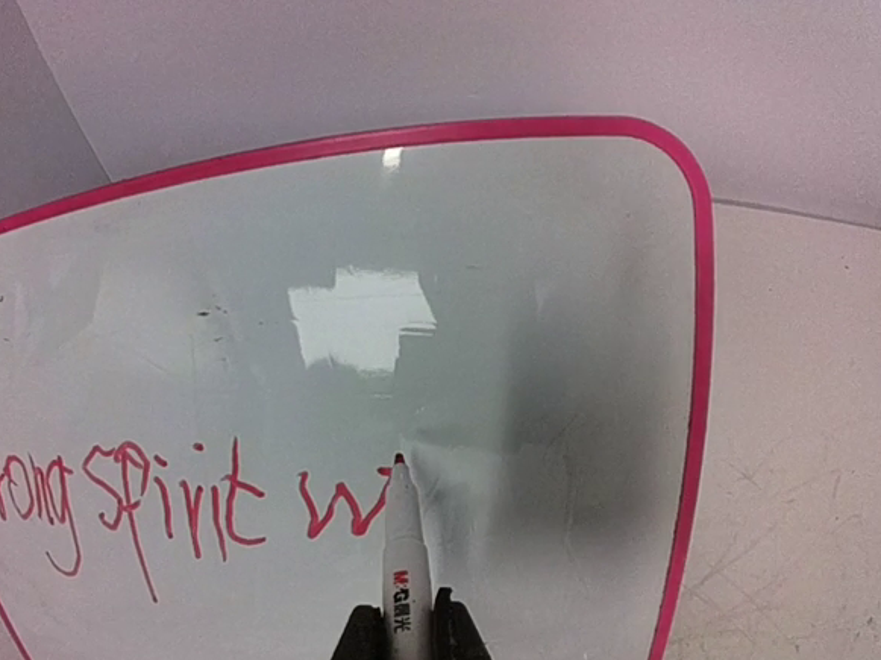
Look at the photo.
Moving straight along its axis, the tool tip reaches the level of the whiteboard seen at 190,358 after 8.8 cm.
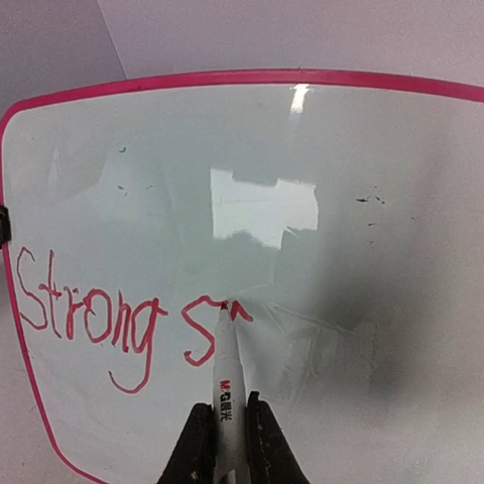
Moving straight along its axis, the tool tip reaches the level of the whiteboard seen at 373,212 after 5.6 cm.
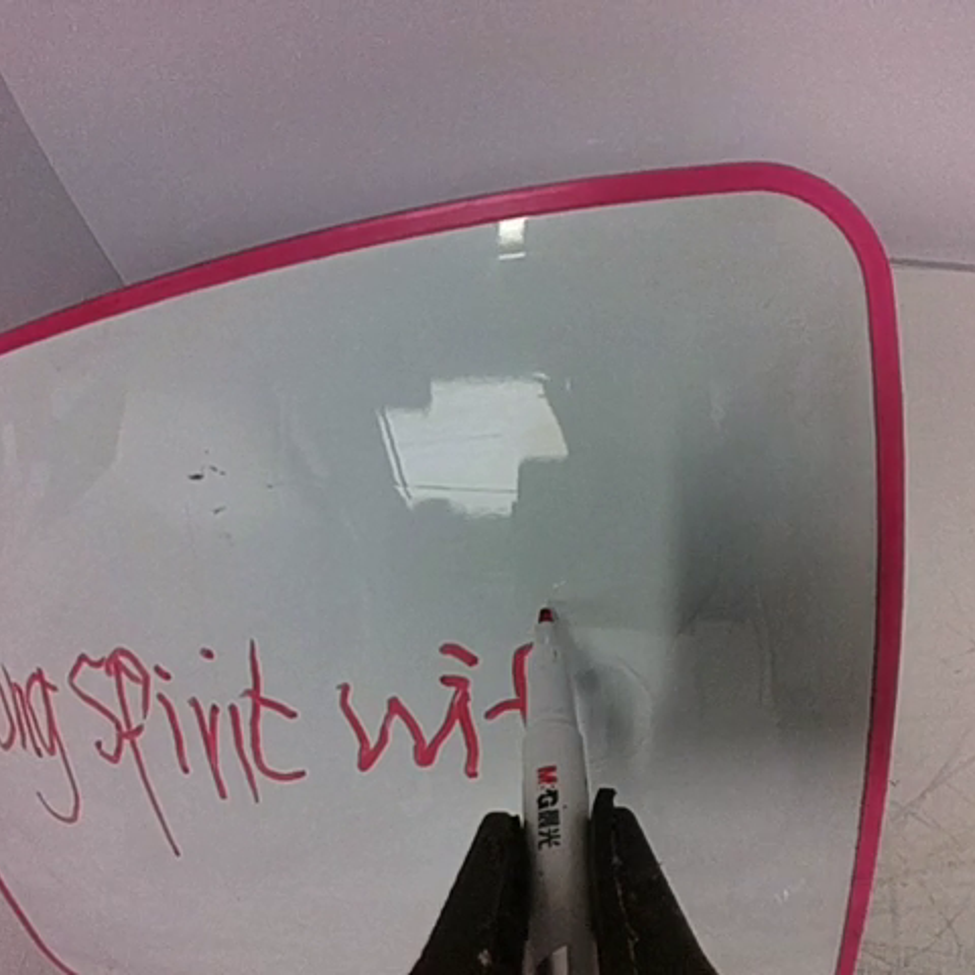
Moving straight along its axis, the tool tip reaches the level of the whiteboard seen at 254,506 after 7.4 cm.
